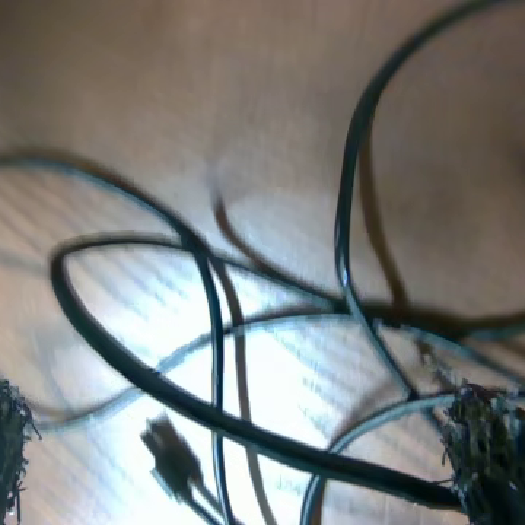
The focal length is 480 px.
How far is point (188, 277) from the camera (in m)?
0.205
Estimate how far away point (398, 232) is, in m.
0.172
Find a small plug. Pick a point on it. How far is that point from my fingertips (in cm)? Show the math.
Where the fingertips would meet: pixel (222, 434), depth ≈ 9.5 cm
Small plug: pixel (177, 473), depth ≈ 21.3 cm
Forward = object depth - fingertip depth = 21.3 - 9.5 = 11.8 cm
Right of the fingertips ≈ -2.1 cm
Down from the fingertips ≈ 6.1 cm
Straight-line distance = √(forward² + right² + down²) = √(11.8² + (-2.1)² + 6.1²) = 13.4 cm
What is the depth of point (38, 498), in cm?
25.3
